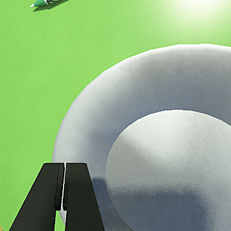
* **pixel (6,8) depth estimate:** 16.4cm
* **pixel (158,133) camera range:** 14.4cm
* **estimated 3D distance, pixel (139,216) to the plate seen at (185,140):** 6.0cm
* **the plate seen at (185,140) depth:** 14.1cm
* **camera proximity pixel (61,82) vs pixel (205,20):** Pixel (205,20)
* **depth at pixel (139,216):** 15.4cm
* **pixel (9,196) compared to pixel (73,153), nearer:** Pixel (73,153)
